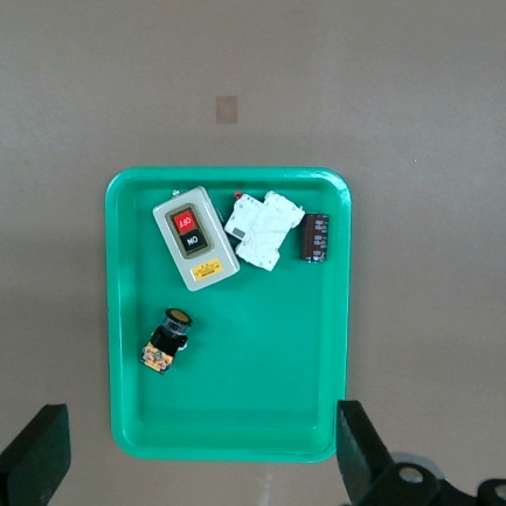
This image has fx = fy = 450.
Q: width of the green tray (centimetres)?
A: 26.1
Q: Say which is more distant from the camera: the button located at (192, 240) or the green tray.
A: green tray
